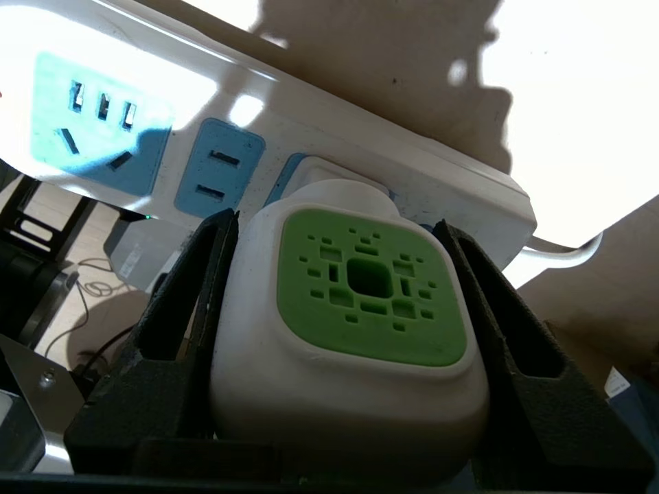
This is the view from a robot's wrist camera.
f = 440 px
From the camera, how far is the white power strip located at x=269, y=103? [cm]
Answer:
11.7
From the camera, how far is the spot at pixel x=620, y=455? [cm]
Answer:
6.5
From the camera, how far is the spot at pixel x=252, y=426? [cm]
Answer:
6.8
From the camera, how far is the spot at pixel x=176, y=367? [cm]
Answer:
7.1
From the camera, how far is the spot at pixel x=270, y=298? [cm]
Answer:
7.1
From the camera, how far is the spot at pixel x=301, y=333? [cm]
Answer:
6.8
